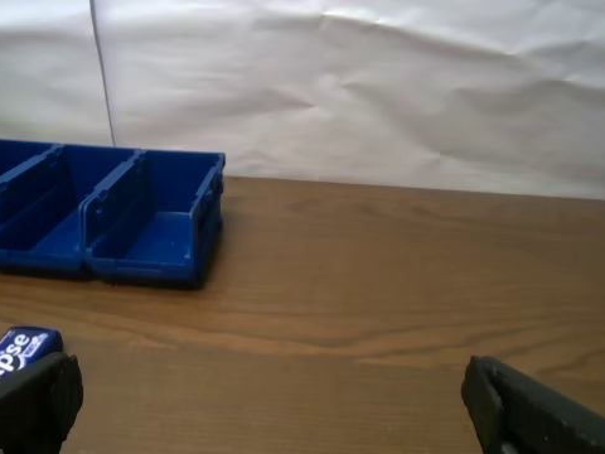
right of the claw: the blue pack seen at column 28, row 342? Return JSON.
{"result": false}

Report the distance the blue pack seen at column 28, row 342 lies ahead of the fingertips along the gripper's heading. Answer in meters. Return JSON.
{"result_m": 0.142}

